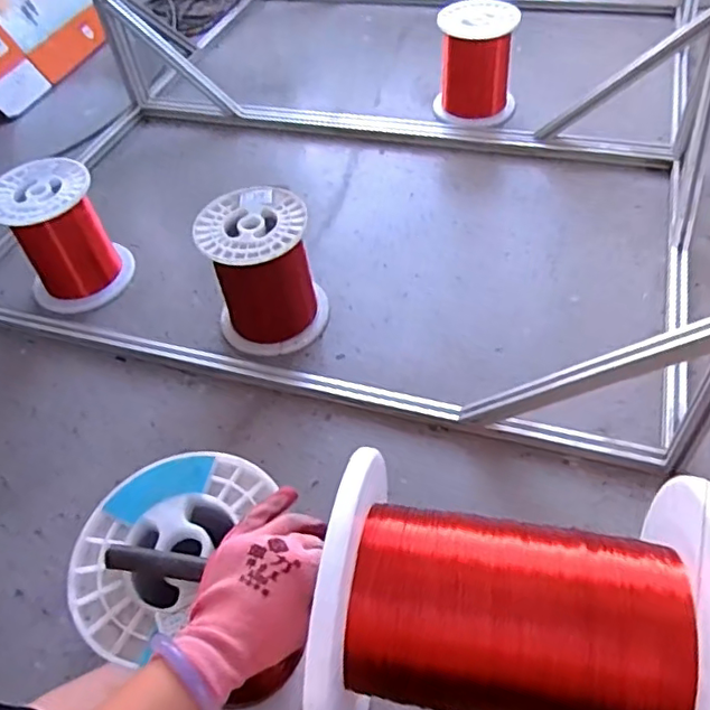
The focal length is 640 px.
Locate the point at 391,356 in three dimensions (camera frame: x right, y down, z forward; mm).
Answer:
(68, 0, 1172)

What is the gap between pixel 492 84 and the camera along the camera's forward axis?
156.7cm

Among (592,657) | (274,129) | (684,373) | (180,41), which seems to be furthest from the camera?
(180,41)

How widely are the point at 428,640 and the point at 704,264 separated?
3.601ft

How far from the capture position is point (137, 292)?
1339mm

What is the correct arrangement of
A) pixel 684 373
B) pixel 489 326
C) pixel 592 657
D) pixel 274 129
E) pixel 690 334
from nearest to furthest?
1. pixel 592 657
2. pixel 690 334
3. pixel 684 373
4. pixel 489 326
5. pixel 274 129

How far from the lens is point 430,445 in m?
1.02

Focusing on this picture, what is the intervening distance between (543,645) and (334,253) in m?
1.05

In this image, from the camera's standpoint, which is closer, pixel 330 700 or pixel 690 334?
pixel 330 700

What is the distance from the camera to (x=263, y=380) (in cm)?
115.4

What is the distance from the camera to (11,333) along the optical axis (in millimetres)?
1290

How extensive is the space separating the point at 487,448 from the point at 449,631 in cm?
64.6

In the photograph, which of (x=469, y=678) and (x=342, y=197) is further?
(x=342, y=197)

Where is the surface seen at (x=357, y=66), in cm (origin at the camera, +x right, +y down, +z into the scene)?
(1.0, -87.3, 190.5)

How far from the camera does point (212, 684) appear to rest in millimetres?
396

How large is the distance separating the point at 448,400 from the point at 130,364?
59.3cm

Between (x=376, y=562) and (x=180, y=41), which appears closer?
(x=376, y=562)

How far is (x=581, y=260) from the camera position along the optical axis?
4.171 ft

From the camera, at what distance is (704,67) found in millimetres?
1207

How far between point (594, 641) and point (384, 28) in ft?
6.83

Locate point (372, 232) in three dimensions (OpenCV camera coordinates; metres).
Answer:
(0.039, -0.272, 1.394)

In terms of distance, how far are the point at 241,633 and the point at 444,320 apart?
0.86 metres

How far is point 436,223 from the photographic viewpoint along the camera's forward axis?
4.560ft
